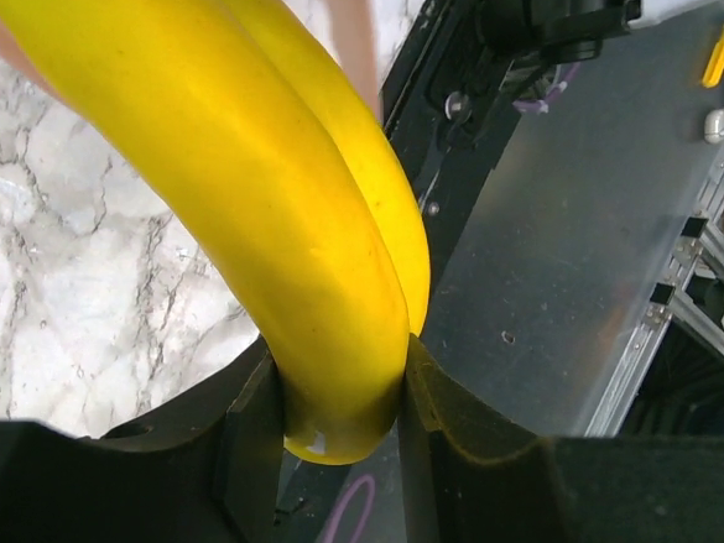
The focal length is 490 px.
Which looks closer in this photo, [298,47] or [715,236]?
[298,47]

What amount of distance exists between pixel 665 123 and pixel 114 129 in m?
0.729

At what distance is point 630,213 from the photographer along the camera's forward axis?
64.2cm

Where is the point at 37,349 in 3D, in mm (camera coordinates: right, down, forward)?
(-224, 54, 330)

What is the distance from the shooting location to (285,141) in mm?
89

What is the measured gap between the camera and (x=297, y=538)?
473 millimetres

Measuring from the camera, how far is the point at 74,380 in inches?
13.61

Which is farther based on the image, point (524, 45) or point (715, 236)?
point (715, 236)

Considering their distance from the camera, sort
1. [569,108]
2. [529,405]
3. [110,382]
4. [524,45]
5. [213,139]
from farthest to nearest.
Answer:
[529,405]
[569,108]
[524,45]
[110,382]
[213,139]

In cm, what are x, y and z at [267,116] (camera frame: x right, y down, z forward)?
(-1.7, -2.8, 8.8)

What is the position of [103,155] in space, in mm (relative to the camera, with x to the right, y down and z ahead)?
(-175, -79, 328)

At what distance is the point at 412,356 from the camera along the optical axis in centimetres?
11.8

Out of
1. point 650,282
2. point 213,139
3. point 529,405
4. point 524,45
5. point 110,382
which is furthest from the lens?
point 650,282

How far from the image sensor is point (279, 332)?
10.7 cm

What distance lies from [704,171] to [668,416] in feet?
1.628

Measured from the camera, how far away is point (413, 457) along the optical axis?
92 mm

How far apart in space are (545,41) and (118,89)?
37.9cm

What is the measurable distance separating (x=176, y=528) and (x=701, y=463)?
5.8cm

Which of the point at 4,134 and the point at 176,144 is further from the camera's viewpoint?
the point at 4,134

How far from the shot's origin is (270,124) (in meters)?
0.088

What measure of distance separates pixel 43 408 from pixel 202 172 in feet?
1.118

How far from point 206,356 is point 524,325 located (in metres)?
0.372

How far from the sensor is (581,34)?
355 millimetres
